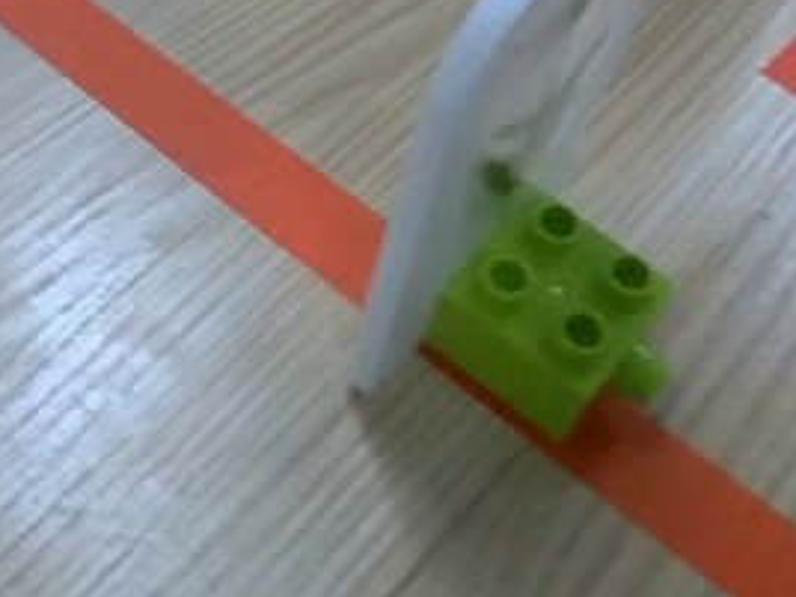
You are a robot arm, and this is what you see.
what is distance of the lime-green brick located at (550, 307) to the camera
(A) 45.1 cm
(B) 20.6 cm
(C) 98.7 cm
(B)
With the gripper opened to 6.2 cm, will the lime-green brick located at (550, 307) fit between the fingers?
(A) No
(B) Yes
(B)
